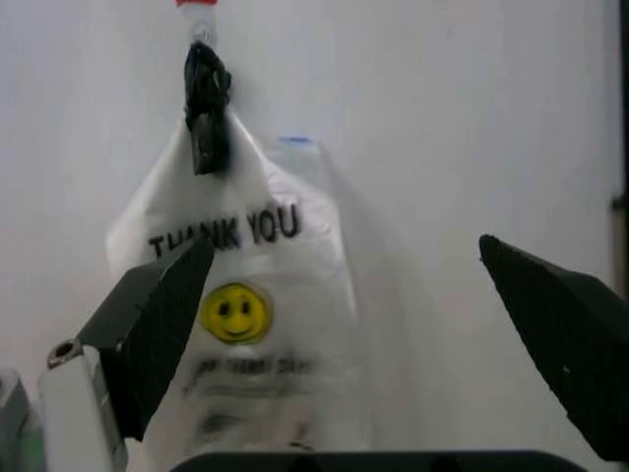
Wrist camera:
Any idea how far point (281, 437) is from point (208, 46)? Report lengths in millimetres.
397 mm
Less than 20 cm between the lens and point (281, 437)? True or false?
false
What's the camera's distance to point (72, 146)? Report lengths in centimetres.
45.9 cm
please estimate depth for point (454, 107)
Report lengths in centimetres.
40.7 cm
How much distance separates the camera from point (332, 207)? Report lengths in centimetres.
37.7 cm
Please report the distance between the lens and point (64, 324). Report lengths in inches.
19.2 in
